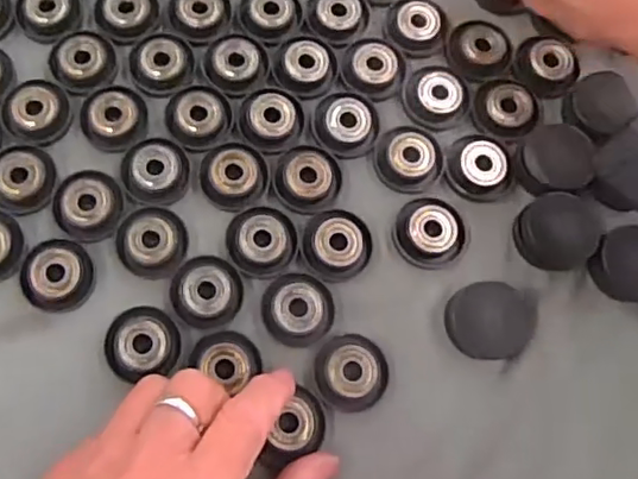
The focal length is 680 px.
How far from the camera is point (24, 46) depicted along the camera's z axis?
31.8 centimetres

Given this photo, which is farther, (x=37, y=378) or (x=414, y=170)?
(x=414, y=170)

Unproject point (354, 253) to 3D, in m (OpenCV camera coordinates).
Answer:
(0.015, 0.006, 0.312)

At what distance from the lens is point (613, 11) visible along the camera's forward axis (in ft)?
0.95

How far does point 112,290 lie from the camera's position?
29.7 cm

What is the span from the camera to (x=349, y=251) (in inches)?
12.24

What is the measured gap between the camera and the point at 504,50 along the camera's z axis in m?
0.35

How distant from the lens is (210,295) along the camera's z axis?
0.30 m

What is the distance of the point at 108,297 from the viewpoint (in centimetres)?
29.7

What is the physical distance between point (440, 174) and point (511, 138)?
0.04 meters

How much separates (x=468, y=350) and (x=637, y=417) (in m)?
0.08

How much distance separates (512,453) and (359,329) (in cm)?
8.2

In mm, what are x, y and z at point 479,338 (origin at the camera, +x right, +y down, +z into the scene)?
(68, 42, 308)

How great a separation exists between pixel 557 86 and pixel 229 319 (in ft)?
0.66

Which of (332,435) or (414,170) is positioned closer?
(332,435)

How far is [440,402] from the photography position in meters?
0.31

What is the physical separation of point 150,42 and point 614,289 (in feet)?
0.80

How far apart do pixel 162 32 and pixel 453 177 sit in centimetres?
15.8

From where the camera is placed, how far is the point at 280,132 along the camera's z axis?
0.32 metres

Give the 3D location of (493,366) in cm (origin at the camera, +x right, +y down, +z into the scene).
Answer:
(7.5, 5.5, 31.1)

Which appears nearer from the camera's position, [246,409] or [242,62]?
[246,409]

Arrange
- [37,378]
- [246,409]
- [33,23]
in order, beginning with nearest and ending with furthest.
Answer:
[246,409]
[37,378]
[33,23]

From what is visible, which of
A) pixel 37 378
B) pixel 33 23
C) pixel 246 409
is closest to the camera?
pixel 246 409
